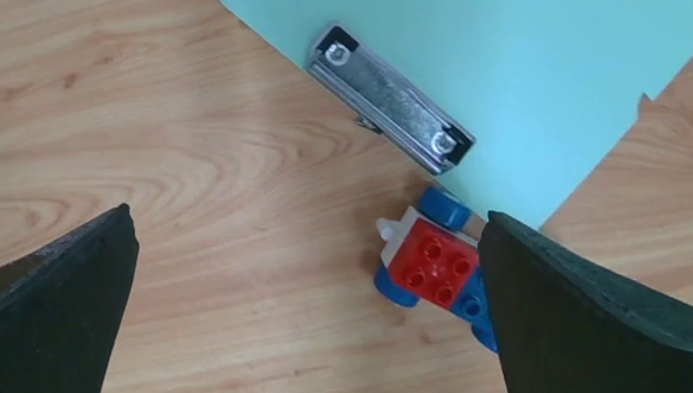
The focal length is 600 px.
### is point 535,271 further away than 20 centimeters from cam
No

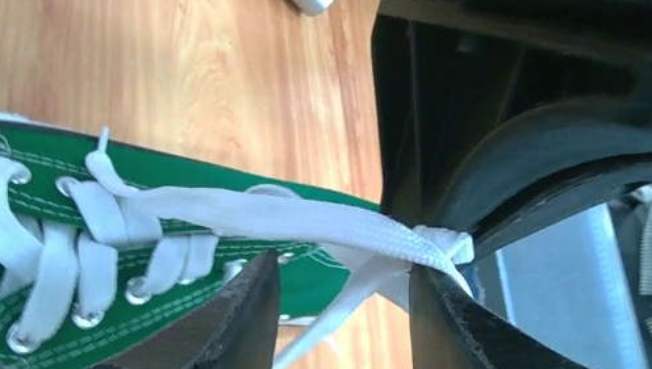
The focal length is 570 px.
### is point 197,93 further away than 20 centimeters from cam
Yes

